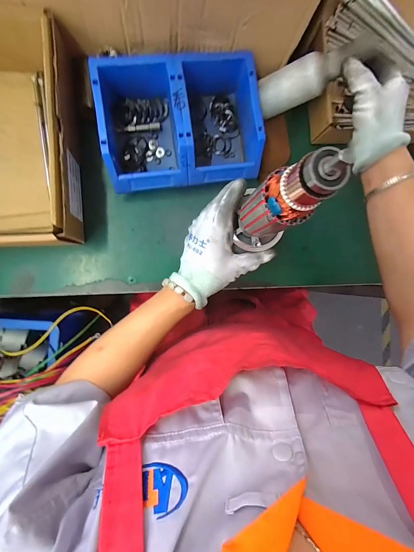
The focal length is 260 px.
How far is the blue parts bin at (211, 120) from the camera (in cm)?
38.5
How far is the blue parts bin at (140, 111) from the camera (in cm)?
37.2
